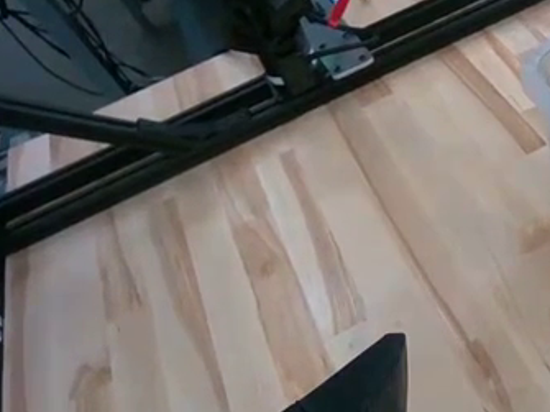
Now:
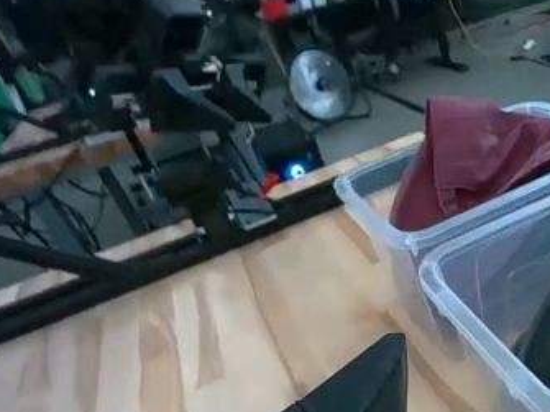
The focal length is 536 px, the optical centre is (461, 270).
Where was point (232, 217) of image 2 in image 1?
[316, 64]
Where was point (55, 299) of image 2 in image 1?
[106, 175]
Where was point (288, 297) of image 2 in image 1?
[418, 195]
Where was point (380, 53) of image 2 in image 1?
out of view
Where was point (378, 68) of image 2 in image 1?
out of view
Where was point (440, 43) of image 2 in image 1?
out of view
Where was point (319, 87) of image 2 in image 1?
out of view
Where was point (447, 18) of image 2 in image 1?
out of view
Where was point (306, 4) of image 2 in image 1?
out of view
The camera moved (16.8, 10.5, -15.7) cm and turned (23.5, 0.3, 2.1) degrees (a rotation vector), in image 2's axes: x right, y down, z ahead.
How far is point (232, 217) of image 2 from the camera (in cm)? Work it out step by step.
Same point in image 1: (316, 64)
Lens distortion: small
Corrected for the turn = (316, 64) rotated by (-23.5, -0.3, -2.1) degrees = (319, 298)
Disparity in x = 319 − 232 = 87 px
Pixels from centre = 319 − 461 = -142 px
Depth = (focal length × move right − pixels from centre × move ahead) / disparity = (536 × 16.8 − (-142) × (-15.7)) / 87 = (9004.8 − 2229.4) / 87 = 6775.4 / 87 = 77.9 cm
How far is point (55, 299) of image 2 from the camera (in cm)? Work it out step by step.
Same point in image 1: (106, 175)
Lens distortion: too large to triangulate
Estimated depth ≈ 72.4 cm
